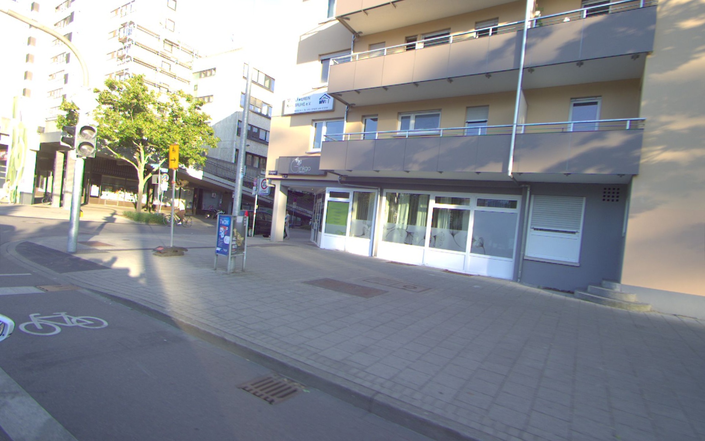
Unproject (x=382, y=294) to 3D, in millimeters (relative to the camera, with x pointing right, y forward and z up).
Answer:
(566, 7372, -1261)

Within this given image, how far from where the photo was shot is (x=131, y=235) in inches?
635

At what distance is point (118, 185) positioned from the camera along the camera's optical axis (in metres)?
44.2

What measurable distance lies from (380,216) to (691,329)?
930 centimetres

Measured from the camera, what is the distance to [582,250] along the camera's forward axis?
10231mm

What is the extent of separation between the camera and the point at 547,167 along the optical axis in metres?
9.39

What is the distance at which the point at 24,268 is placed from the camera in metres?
7.12

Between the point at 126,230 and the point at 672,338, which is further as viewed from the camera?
the point at 126,230

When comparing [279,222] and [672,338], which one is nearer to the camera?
[672,338]

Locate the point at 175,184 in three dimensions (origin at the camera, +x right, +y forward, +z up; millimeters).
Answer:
(-21669, 43918, 5389)

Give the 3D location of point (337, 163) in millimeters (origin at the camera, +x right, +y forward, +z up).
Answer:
(-599, 13104, 2334)

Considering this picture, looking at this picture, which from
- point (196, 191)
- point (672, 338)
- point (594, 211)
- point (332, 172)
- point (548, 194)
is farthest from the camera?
point (196, 191)

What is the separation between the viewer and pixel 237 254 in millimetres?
8187

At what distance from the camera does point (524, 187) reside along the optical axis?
11134mm

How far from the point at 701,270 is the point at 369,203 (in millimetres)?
10126

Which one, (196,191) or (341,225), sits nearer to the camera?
(341,225)

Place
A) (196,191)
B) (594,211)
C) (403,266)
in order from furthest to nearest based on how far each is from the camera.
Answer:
1. (196,191)
2. (403,266)
3. (594,211)

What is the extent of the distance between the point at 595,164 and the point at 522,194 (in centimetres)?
256

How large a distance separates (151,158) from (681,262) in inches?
1319

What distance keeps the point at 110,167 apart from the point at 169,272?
3774cm

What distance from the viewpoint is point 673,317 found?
7.80 metres

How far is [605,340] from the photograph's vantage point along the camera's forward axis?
5645 millimetres

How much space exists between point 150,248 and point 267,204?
106ft
